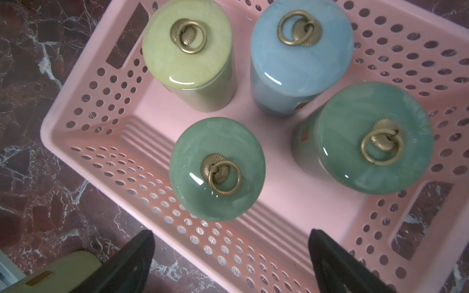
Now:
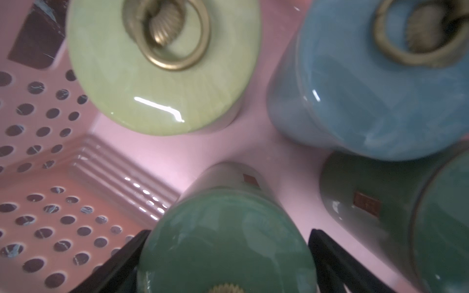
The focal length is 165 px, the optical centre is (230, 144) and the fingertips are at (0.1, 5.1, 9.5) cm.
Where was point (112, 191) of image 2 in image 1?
[145, 153]
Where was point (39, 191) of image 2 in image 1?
[104, 146]
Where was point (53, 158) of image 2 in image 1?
[112, 128]
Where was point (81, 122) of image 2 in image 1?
[130, 106]
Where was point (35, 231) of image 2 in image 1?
[103, 172]
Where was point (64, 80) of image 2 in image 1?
[126, 76]
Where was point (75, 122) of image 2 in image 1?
[127, 105]
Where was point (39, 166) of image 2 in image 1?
[105, 131]
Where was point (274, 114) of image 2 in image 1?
[254, 95]
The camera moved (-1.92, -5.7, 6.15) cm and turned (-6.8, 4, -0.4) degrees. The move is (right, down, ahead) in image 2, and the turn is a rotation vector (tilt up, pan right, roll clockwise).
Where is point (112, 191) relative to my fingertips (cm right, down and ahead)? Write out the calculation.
Match in image 1: (145, 153)
Lens distortion: small
With the camera's turn undone = (145, 153) rotated by (6.8, -4, 0.4) degrees = (130, 133)
Shift in y = 133 − 191 = -58 px
Pixels from centre = 133 − 144 = -11 px
Depth = (focal length × move down − pixels from centre × move ahead) / shift = (165 × (-5.7) − (-11) × 6.15) / (-58) = (-940.5 − (-67.65)) / (-58) = -872.85 / (-58) = 15.0 cm
Right of the camera ≈ -10.7 cm
Down from the camera ≈ 4.0 cm
From the fingertips = (right, down, depth) − fingertips = (-10.7, 4.0, 15.0) − (0.1, 5.1, 9.5) = (-10.8, -1.1, 5.5) cm
Would closing now pinch that exact spot? no
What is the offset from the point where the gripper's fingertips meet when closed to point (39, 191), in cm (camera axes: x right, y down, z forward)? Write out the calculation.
Match in image 1: (104, 146)
Lens distortion: small
With the camera's turn undone = (104, 146) rotated by (6.8, -4, 0.4) degrees = (84, 125)
Shift in y = 125 − 191 = -66 px
Pixels from centre = 125 − 144 = -19 px
Depth = (focal length × move down − pixels from centre × move ahead) / shift = (165 × (-5.7) − (-19) × 6.15) / (-66) = (-940.5 − (-116.85)) / (-66) = -823.65 / (-66) = 12.5 cm
Right of the camera ≈ -14.5 cm
Down from the camera ≈ 3.4 cm
From the fingertips = (right, down, depth) − fingertips = (-14.5, 3.4, 12.5) − (0.1, 5.1, 9.5) = (-14.6, -1.7, 3.0) cm
Would closing now pinch that exact spot? no
